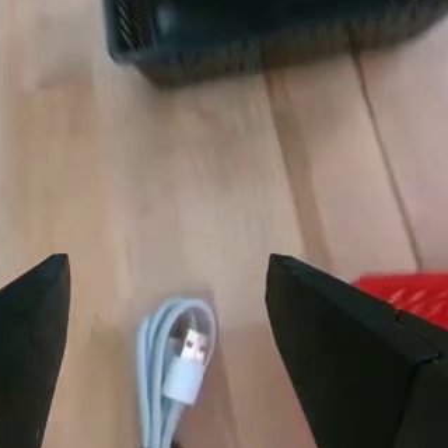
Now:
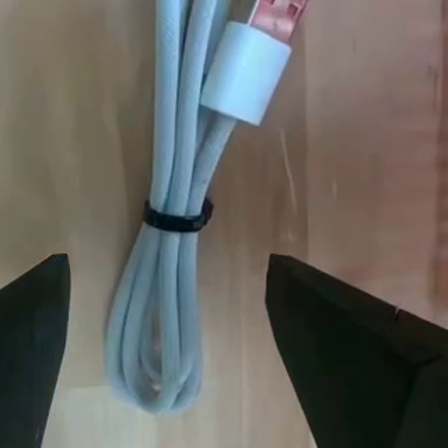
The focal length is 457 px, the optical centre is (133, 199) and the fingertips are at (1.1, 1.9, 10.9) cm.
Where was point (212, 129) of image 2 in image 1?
[169, 409]
